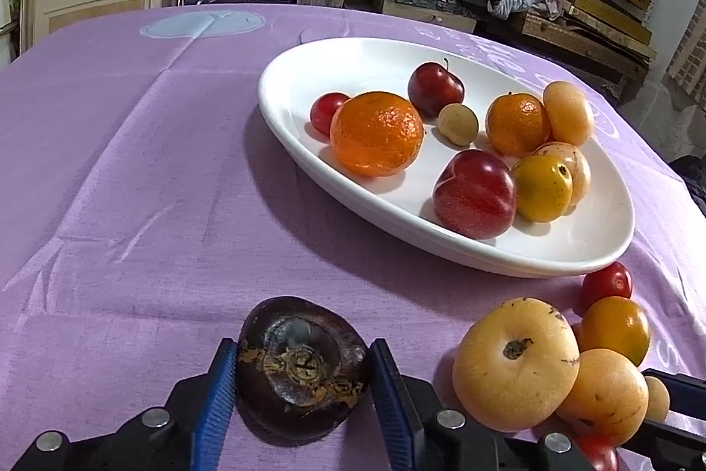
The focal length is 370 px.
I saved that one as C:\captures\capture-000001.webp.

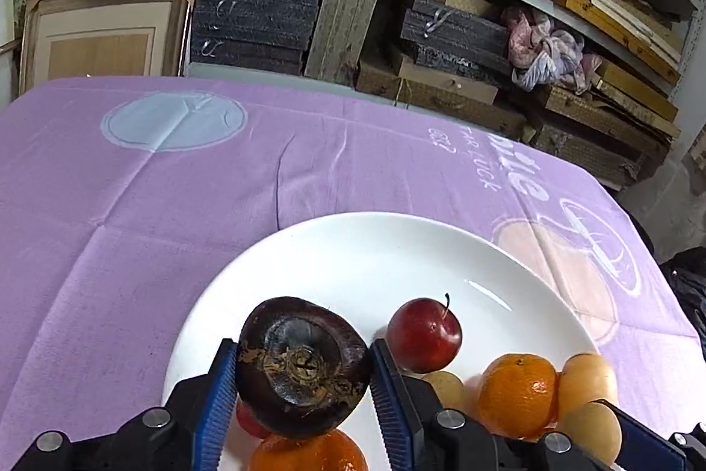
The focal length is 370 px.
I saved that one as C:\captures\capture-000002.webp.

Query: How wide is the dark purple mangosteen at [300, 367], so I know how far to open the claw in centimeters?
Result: ~4.2 cm.
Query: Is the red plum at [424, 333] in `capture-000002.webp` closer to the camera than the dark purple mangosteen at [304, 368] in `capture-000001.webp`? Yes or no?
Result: No.
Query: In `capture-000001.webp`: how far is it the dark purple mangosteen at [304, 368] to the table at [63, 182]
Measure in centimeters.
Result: ~17.9 cm.
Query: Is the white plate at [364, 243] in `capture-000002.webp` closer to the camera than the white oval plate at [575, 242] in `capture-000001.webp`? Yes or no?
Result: No.
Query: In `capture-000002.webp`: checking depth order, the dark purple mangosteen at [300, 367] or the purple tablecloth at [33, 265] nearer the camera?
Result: The dark purple mangosteen.
